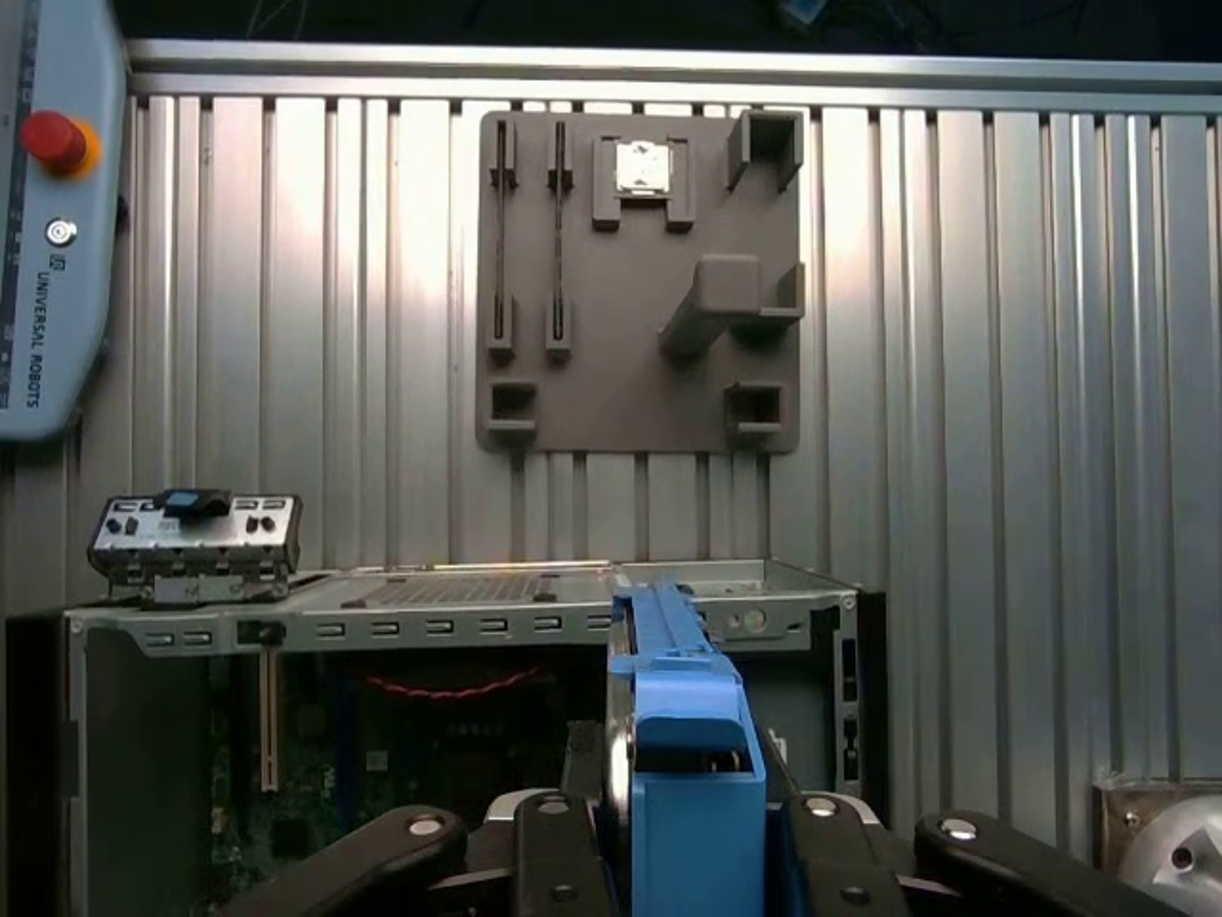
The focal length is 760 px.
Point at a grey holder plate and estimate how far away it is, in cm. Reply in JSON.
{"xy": [638, 335], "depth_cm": 48.3}
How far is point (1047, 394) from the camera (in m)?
0.502
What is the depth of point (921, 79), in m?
0.506
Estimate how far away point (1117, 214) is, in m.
0.510
